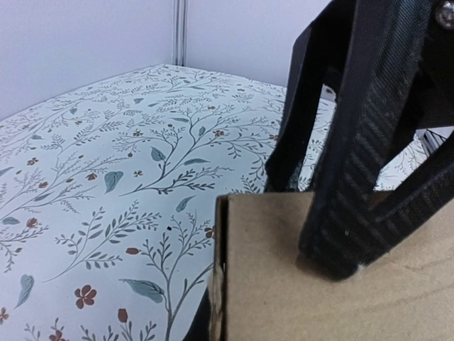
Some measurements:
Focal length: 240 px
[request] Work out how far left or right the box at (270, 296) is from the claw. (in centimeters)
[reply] right 0.9 cm
